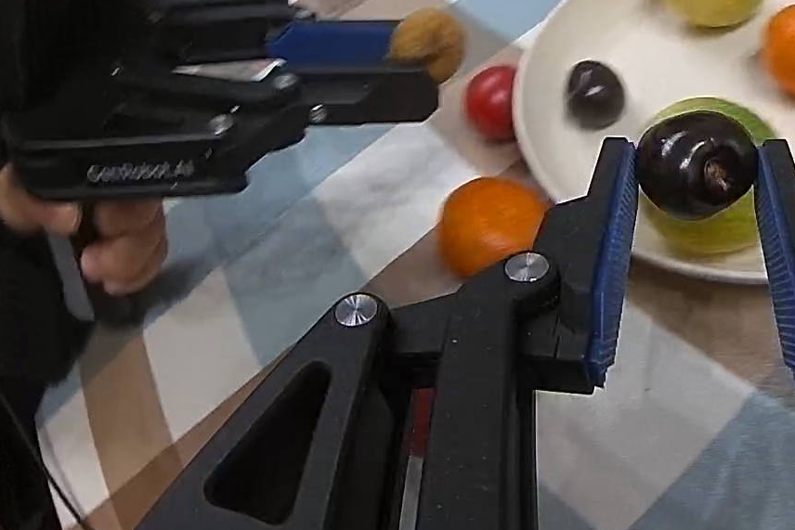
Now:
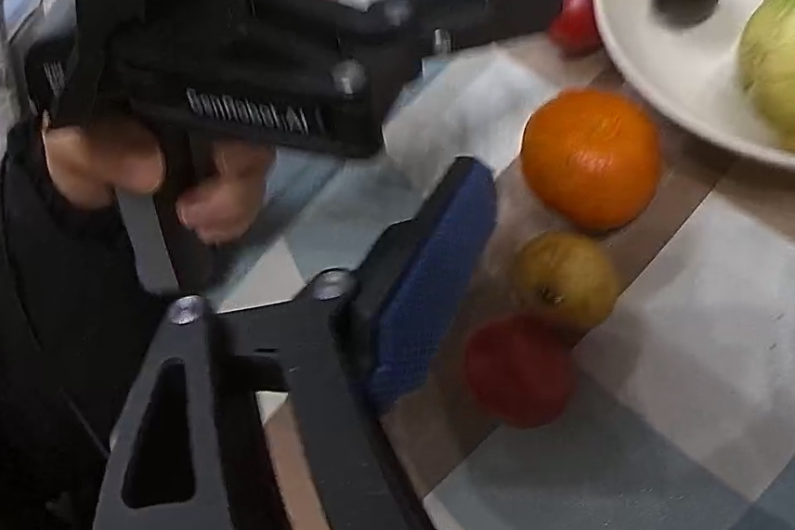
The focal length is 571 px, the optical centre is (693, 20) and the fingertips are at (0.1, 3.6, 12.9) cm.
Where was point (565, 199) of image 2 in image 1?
[471, 269]
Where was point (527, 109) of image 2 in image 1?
[447, 189]
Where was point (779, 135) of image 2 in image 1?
[656, 236]
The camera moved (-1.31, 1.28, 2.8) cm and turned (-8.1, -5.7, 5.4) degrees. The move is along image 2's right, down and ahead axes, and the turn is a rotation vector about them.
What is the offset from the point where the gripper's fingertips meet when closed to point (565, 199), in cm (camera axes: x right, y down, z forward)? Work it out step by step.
Match in image 1: (471, 269)
Lens distortion: too large to triangulate
Estimated depth ≈ 15.7 cm
Right of the camera ≈ -3.7 cm
Down from the camera ≈ 5.2 cm
Offset = (right, down, depth) - fingertips = (-3.7, 5.2, 15.7) - (0.1, 3.6, 12.9) = (-3.8, 1.6, 2.8) cm
Would closing now pinch that exact spot? no
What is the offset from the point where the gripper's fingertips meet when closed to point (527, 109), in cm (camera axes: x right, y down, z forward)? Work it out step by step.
Match in image 1: (447, 189)
Lens distortion: too large to triangulate
Estimated depth ≈ 22.5 cm
Right of the camera ≈ -6.8 cm
Down from the camera ≈ 3.6 cm
Offset = (right, down, depth) - fingertips = (-6.8, 3.6, 22.5) - (0.1, 3.6, 12.9) = (-6.9, 0.0, 9.6) cm
Would closing now pinch that exact spot? no
